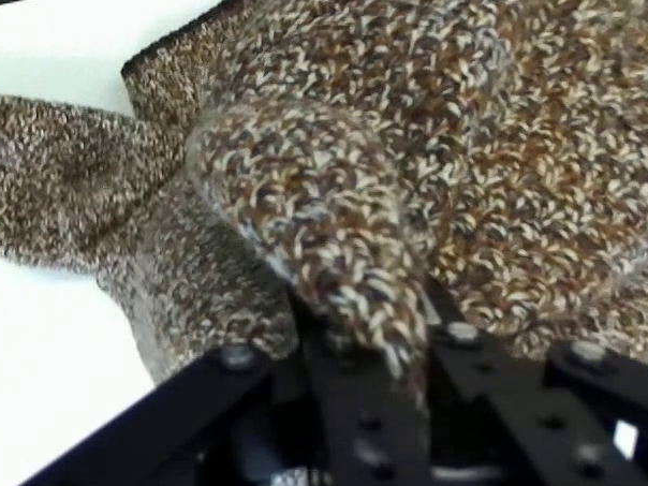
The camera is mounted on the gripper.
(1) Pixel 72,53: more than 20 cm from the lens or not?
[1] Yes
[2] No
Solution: [1]
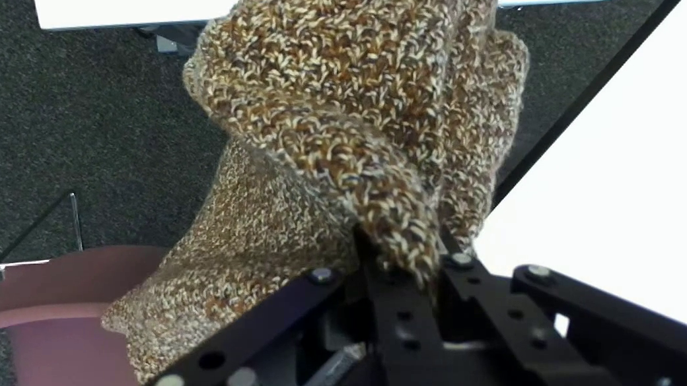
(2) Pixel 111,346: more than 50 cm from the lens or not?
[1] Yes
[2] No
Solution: [1]
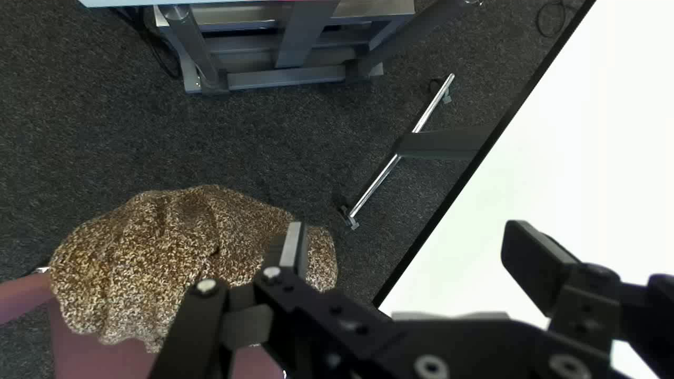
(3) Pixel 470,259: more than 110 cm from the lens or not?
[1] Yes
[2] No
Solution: [2]
